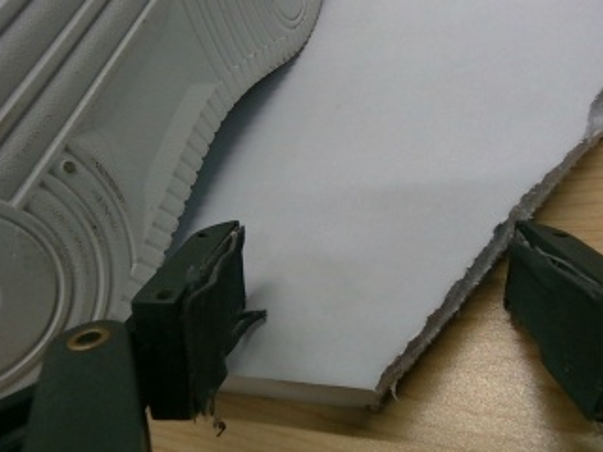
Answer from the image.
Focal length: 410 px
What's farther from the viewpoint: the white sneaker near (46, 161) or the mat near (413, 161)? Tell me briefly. Farther: the mat
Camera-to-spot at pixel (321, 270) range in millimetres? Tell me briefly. That's 108 mm.
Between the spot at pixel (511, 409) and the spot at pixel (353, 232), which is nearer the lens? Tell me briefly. The closer one is the spot at pixel (511, 409).
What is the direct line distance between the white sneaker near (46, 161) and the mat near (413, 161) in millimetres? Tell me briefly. Just about 91 mm.
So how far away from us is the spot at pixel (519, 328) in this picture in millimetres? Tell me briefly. It's 99 mm away.
